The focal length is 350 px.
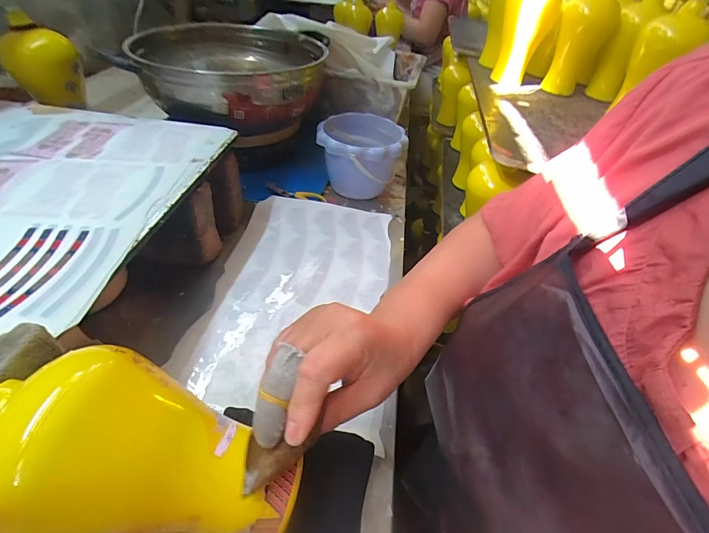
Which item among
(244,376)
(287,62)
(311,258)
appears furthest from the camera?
(287,62)

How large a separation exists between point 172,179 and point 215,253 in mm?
116

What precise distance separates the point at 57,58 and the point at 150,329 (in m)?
0.466

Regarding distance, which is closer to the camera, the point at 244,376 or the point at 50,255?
the point at 50,255

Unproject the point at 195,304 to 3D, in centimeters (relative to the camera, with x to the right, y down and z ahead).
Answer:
(-20.1, 4.8, 45.1)

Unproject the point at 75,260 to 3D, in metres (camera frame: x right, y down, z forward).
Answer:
(-0.249, -0.006, 0.320)

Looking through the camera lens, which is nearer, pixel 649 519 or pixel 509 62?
pixel 649 519

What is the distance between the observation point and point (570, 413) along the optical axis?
0.585ft

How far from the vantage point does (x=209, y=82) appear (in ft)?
1.666

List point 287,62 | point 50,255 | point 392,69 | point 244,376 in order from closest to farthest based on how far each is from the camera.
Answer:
point 50,255
point 244,376
point 287,62
point 392,69

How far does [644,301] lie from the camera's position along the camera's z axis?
0.591 ft

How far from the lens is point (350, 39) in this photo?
0.774m

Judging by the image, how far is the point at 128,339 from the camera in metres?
0.398

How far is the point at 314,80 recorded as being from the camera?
61.4 centimetres

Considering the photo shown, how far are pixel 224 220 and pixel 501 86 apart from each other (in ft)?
2.089

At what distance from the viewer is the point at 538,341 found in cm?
20.5

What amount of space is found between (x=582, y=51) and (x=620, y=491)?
2.804ft

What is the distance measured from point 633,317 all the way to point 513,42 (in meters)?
0.731

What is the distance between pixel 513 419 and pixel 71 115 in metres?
0.664

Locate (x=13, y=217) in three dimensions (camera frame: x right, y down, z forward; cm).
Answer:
(-33.5, -4.8, 35.3)

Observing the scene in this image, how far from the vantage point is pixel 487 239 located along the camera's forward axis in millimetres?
369

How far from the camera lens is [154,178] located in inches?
16.09

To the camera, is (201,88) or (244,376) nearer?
(244,376)
